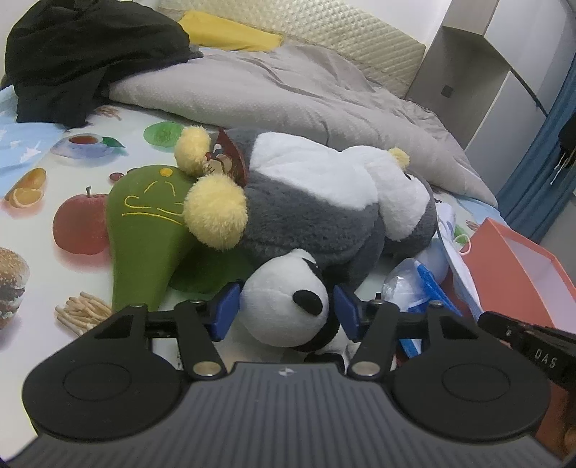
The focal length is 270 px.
Pixel (459, 123) vs pixel (102, 234), which is nearer the lens?
pixel (102, 234)
Give me the depth of pixel (201, 22). I need it in centimetres. Just the number.
114.8
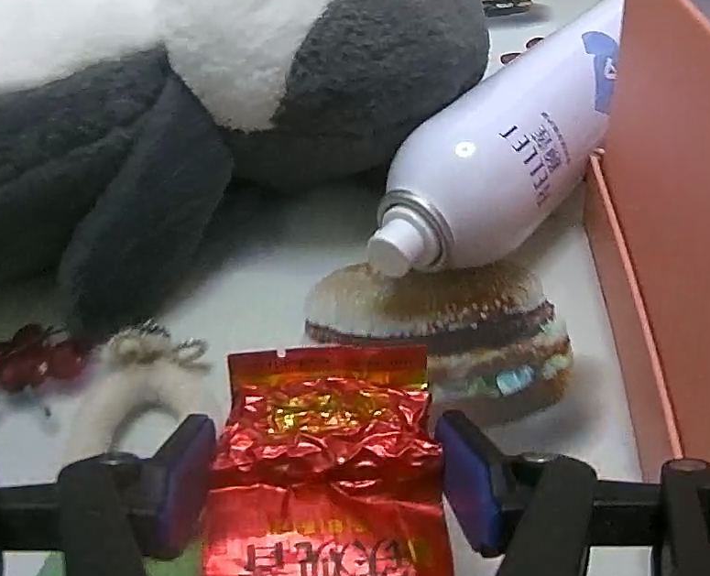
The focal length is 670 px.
Pixel (74, 209) vs pixel (234, 256), which is nearer the lens?
pixel (74, 209)
Give me the depth of pixel (18, 238). I need it in centimetres. Just the number.
21.4
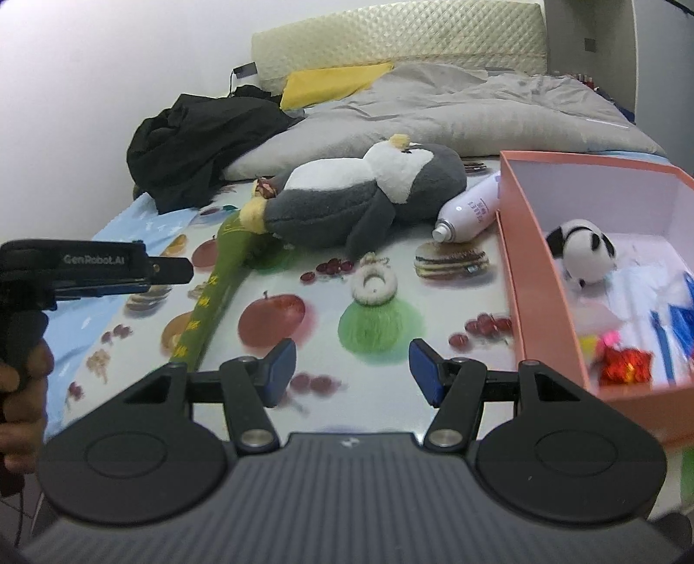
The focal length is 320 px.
Pixel (425, 163) vs pixel (227, 18), which is nearer the lens?
pixel (425, 163)
Give me the depth of pixel (335, 100). I need it in centimetres. Just the number.
152.3
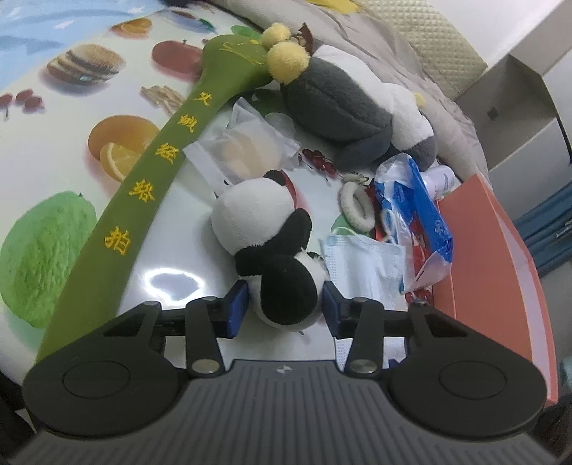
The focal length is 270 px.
Pixel (92, 71) vs pixel (447, 425), which is nearer the lens?
pixel (447, 425)
Give me the depth of pixel (98, 262). I need it in centimetres. Just the number.
11.6
